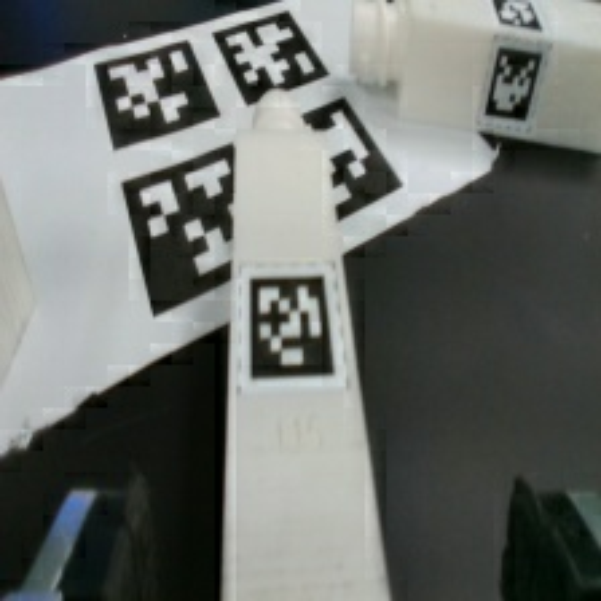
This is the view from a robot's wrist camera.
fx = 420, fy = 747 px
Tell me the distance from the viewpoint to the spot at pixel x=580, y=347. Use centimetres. 14.9 cm
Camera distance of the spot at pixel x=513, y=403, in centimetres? 13.6 cm
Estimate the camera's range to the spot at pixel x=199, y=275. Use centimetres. 15.3 cm
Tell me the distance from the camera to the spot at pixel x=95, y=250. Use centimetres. 15.5 cm
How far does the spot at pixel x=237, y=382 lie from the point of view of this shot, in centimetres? 9.4 cm
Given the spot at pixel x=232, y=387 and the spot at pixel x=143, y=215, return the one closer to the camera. the spot at pixel x=232, y=387
